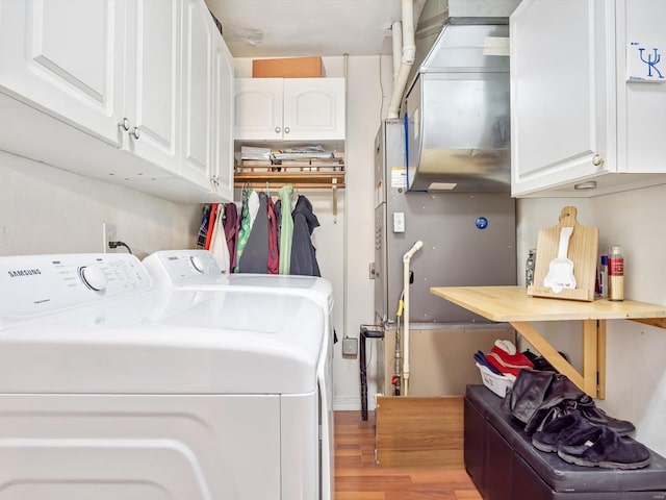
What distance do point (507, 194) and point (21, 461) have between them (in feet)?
7.41

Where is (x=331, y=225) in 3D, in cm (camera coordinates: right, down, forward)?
(-1, -17, 261)

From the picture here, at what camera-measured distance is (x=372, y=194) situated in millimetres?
2619

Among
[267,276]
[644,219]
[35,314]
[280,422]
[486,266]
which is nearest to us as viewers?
[280,422]

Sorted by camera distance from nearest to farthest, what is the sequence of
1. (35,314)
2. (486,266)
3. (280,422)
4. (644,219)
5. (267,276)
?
(280,422)
(35,314)
(644,219)
(267,276)
(486,266)

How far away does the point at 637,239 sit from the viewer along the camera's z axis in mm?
1258

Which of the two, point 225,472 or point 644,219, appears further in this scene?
point 644,219

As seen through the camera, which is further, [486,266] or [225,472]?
[486,266]

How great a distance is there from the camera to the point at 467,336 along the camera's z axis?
2082 mm

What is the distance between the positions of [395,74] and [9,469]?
7.74 ft

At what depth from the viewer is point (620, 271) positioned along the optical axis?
126 centimetres

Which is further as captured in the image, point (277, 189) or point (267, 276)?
point (277, 189)

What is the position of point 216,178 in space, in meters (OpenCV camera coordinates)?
(-0.55, -0.34, 1.76)

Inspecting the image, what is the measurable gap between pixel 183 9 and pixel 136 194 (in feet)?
2.48

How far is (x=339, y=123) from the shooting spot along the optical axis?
7.70 ft

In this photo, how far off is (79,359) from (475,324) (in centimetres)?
198

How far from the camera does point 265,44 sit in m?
2.43

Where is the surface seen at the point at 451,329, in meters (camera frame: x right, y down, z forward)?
(0.67, 0.45, 2.09)

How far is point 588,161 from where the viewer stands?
108 cm

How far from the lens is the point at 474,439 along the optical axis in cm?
168

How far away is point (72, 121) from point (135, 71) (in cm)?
36

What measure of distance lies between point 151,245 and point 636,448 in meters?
1.97

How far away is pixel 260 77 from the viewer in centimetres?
241
